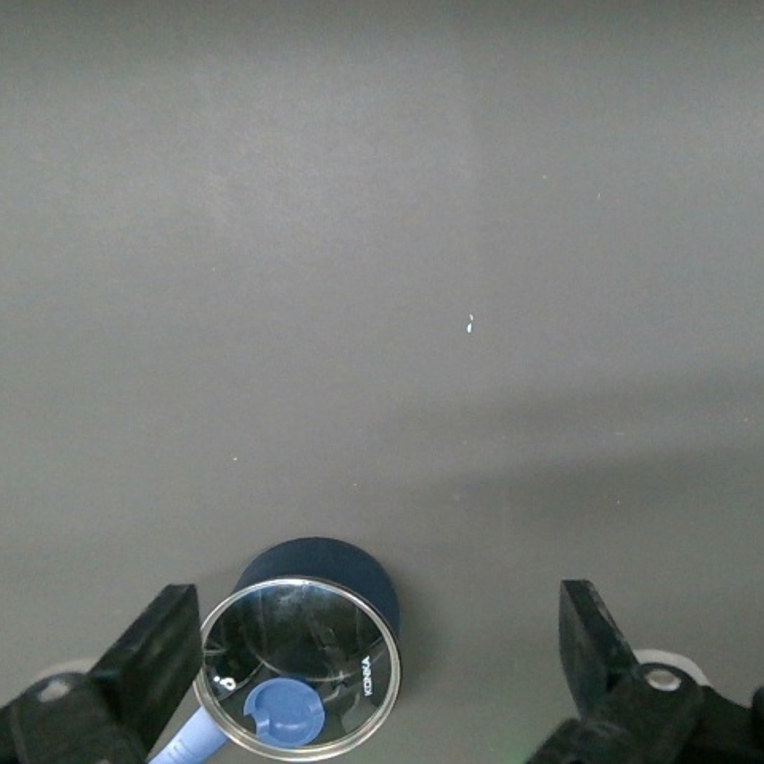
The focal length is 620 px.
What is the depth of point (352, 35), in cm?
47.9
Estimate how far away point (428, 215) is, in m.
0.51
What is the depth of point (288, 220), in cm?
51.0
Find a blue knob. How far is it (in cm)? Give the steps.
Pixel: (287, 712)
Opposite edges: (257, 726), (317, 696)
Apparent size = √((317 − 257)² + (726 − 696)²) = 67 px
True size ≈ 5.3 cm
Distance = focal length × true size / apparent size = 620 × 5.3 / 67 = 49.0 cm
